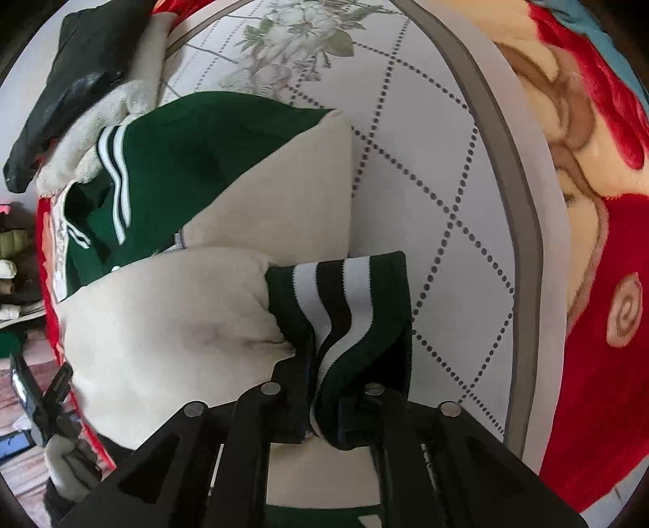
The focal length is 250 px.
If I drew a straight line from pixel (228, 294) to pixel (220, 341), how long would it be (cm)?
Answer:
2.3 cm
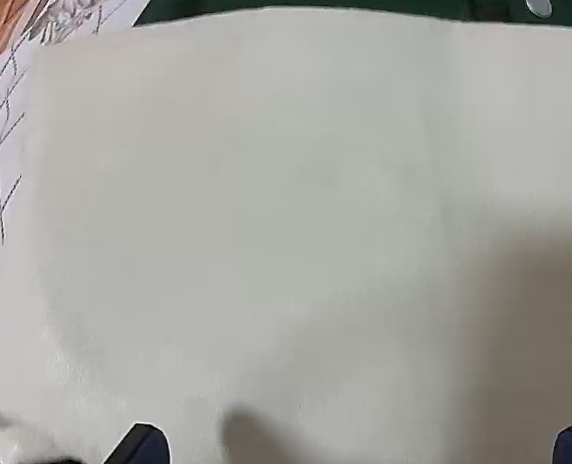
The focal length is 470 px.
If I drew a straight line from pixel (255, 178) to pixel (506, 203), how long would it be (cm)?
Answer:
8.5 cm
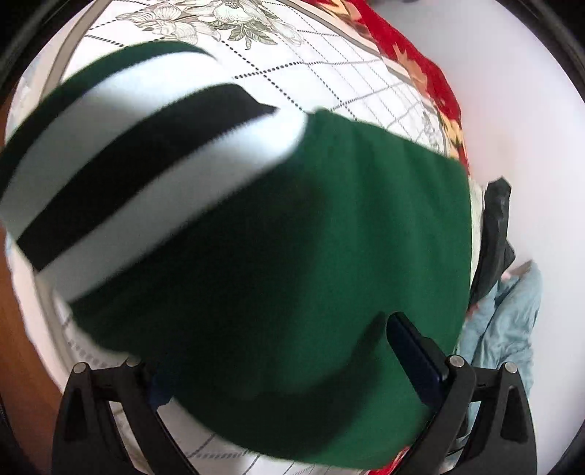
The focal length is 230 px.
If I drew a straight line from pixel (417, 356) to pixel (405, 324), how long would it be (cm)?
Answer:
2.1 cm
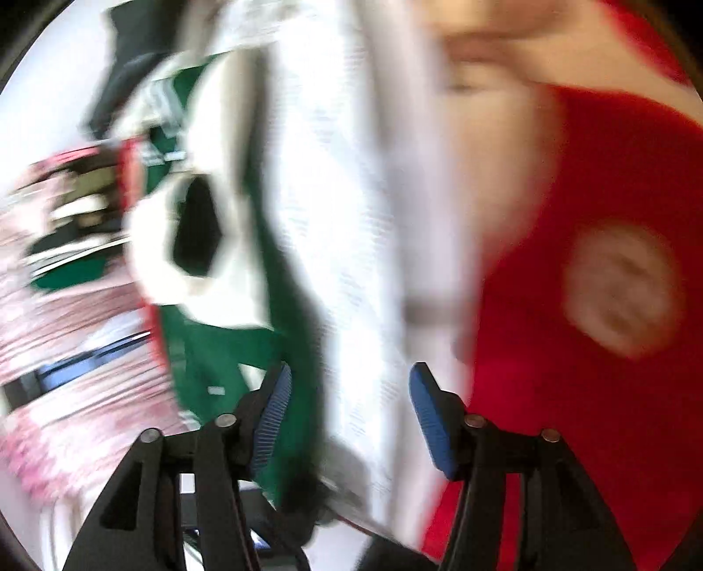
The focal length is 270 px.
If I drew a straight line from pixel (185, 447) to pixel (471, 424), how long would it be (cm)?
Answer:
8.8 cm
